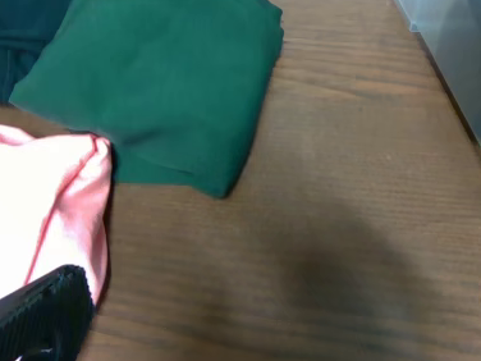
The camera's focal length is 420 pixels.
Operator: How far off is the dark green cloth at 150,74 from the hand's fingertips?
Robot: The gap between the jaw tips and the dark green cloth at 150,74 is about 17 centimetres.
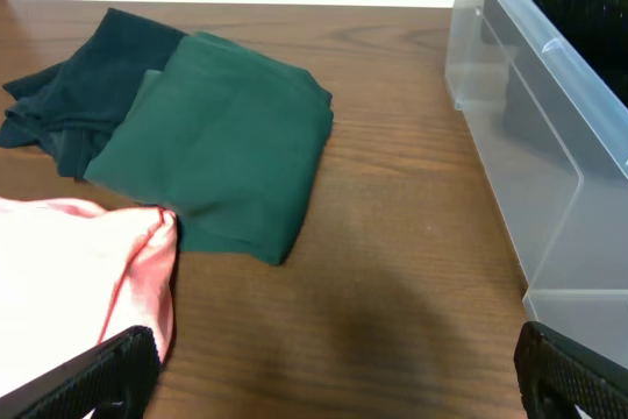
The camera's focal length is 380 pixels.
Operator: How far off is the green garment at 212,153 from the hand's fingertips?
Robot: The gap between the jaw tips and the green garment at 212,153 is about 17 centimetres.
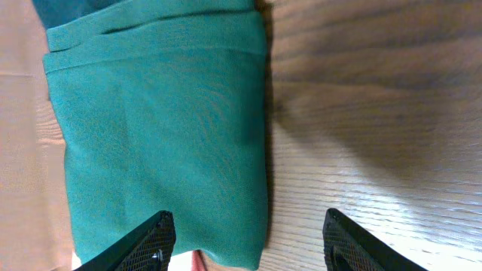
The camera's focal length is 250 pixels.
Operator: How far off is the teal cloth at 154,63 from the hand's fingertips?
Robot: The gap between the jaw tips and the teal cloth at 154,63 is about 9 centimetres.
